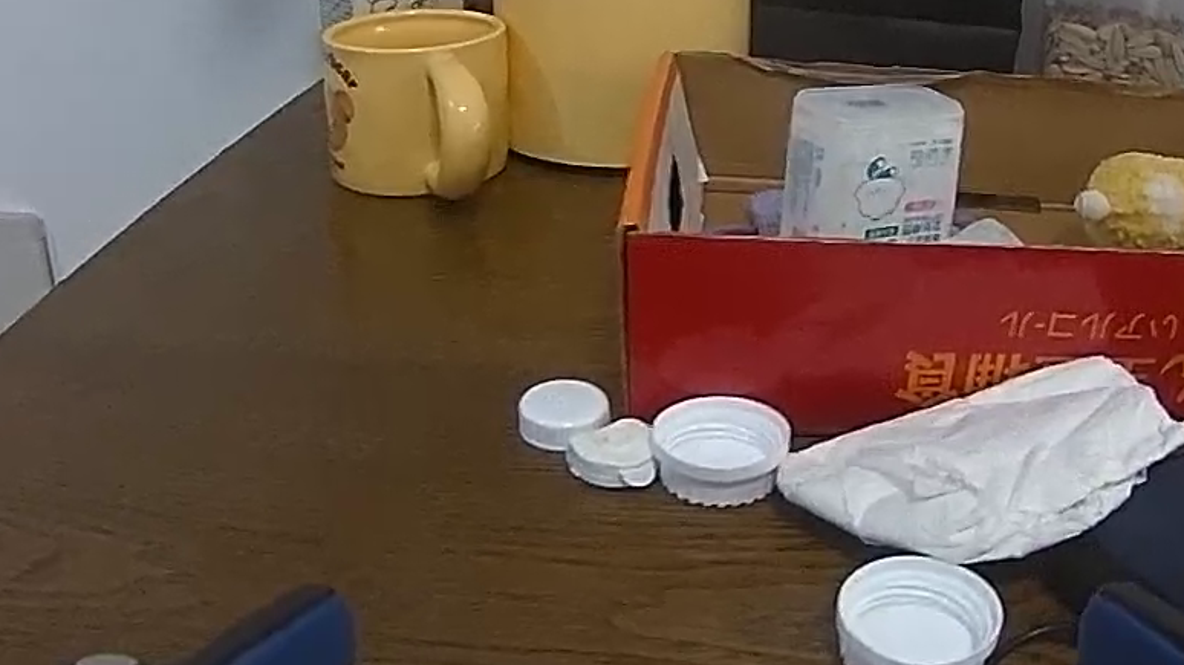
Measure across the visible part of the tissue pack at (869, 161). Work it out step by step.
Physical size ≈ 6.7 cm
Edge pixels: (785, 158), (959, 166)
Size in the image = √((959 − 785)² + (166 − 158)²) = 174 px
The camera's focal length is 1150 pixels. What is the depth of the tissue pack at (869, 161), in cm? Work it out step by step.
Distance from the camera = focal length × physical size / size in the image = 1150 × 6.7 / 174 = 44.3 cm
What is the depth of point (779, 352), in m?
0.357
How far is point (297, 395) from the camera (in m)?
0.387
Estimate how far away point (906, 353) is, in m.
0.357
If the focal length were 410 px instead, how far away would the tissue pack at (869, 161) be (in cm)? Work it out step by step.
Distance from the camera = focal length × physical size / size in the image = 410 × 6.7 / 174 = 15.8 cm
